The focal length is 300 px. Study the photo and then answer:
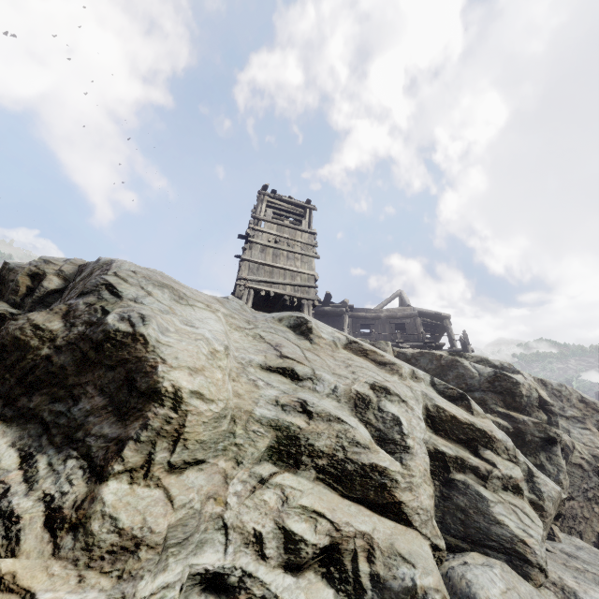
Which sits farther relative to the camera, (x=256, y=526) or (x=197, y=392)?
(x=256, y=526)

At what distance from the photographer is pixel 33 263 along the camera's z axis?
453 centimetres

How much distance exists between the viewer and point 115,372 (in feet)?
8.13

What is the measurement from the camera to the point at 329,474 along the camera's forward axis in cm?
333

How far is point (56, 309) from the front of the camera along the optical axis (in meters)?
2.99

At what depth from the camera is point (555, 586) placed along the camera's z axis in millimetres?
3928

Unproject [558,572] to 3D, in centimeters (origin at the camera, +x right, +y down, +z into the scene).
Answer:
(363, 383, 420)

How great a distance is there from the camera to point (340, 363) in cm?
496

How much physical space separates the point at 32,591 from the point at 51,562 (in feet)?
0.44

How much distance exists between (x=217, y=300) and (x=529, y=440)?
24.5 feet

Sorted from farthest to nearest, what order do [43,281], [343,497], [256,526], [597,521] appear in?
[597,521], [43,281], [343,497], [256,526]

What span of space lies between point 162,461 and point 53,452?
2.80 ft

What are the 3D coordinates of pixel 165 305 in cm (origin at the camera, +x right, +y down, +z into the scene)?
(-145, 7, 324)

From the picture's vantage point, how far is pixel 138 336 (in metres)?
2.57

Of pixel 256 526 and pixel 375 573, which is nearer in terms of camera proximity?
pixel 256 526

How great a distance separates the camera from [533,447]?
264 inches

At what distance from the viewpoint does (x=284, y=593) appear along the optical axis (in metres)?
2.46

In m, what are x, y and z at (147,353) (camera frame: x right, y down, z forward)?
(-1.25, 0.44, 2.46)

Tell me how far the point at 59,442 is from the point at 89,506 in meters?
0.66

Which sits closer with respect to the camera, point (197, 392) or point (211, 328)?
point (197, 392)

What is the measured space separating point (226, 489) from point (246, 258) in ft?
38.1

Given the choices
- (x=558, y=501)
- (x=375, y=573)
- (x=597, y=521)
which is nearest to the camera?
(x=375, y=573)

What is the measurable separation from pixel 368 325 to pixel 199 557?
66.5ft
